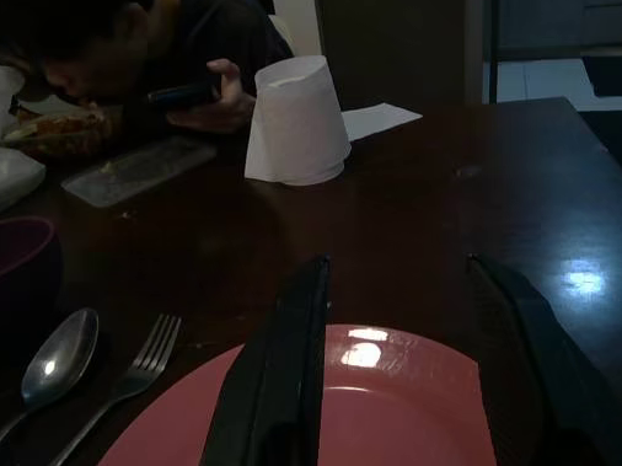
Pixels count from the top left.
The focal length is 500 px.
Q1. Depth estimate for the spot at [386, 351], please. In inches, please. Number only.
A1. 10.8

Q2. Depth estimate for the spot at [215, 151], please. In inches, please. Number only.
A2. 24.8

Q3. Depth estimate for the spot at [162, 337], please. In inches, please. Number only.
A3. 13.3

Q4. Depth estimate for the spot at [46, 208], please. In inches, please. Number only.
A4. 22.4

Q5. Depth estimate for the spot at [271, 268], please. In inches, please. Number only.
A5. 15.6

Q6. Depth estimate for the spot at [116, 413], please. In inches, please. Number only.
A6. 11.6

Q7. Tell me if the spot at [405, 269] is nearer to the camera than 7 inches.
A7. no

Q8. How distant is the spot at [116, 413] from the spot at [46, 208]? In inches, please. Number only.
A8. 13.9

